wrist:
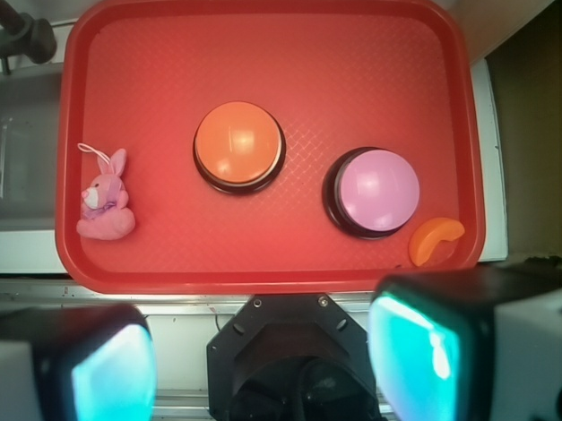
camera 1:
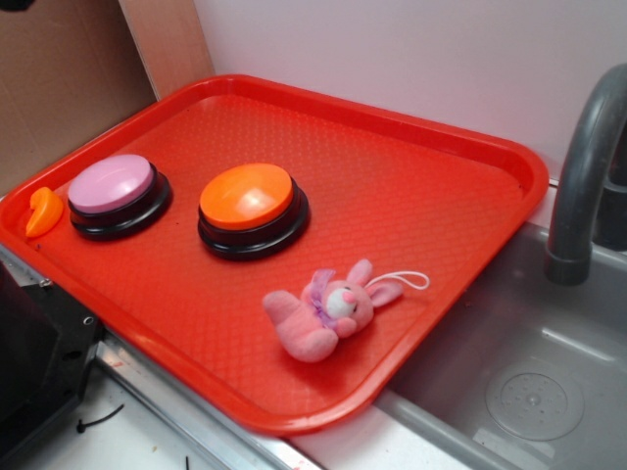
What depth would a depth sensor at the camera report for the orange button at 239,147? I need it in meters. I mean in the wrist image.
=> 0.253 metres
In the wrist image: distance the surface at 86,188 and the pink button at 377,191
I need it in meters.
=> 0.272 metres
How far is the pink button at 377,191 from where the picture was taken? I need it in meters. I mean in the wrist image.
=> 0.256 metres
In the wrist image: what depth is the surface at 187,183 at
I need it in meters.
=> 0.279 metres
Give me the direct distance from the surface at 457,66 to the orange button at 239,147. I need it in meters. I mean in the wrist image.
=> 0.244 metres
